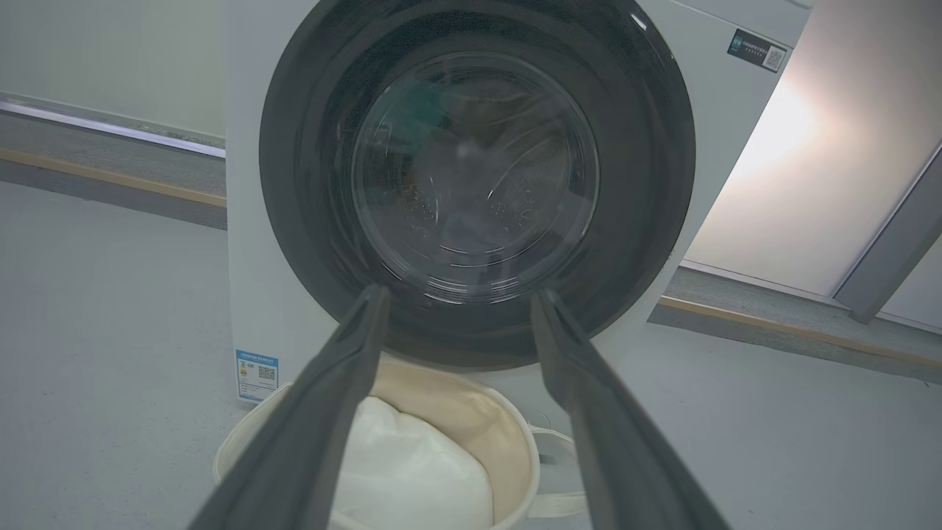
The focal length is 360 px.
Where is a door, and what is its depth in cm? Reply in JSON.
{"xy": [647, 184], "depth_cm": 40.2}
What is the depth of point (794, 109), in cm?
113.3
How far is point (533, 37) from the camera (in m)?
0.360
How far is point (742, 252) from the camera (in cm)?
135.0
